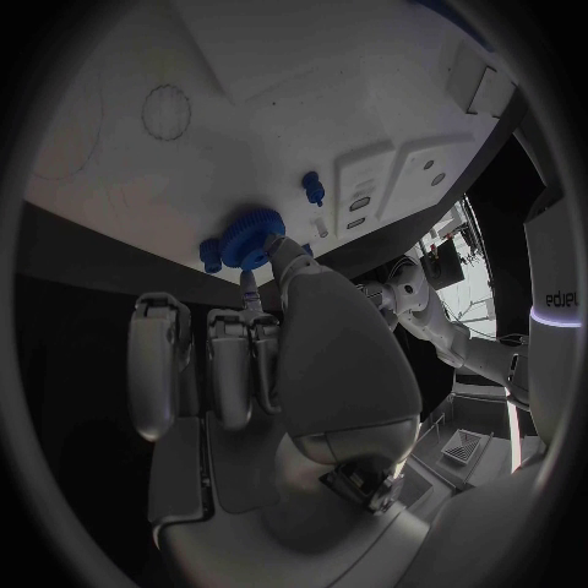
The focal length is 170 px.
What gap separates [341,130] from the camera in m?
0.082

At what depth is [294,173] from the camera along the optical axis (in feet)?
0.349

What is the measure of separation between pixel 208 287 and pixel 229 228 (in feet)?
0.450

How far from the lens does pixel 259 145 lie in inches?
3.09

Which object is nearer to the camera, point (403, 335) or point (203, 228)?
point (203, 228)

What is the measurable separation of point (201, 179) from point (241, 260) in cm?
6.7

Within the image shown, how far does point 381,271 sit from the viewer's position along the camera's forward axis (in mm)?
1170

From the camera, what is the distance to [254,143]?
7.7 cm

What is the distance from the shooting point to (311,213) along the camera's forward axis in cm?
15.9

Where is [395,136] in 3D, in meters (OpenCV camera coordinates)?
(0.082, -0.099, 0.091)

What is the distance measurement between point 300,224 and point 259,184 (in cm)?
7.3

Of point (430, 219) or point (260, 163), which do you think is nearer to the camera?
point (260, 163)

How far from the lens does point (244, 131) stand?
2.68 inches

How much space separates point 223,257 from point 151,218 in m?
0.064

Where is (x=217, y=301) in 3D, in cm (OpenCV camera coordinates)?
(-14.3, 1.4, 30.2)

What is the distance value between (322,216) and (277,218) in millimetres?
62

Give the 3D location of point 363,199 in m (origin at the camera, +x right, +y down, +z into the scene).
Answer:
(0.074, -0.077, 0.148)

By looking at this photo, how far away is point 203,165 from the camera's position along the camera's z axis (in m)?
0.075

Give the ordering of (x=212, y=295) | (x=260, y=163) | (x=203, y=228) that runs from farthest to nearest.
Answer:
(x=212, y=295), (x=203, y=228), (x=260, y=163)

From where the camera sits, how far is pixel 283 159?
0.093 metres

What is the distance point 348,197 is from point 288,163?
7.1 centimetres

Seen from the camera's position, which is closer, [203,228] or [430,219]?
[203,228]

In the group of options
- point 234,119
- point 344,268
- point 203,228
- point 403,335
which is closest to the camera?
point 234,119
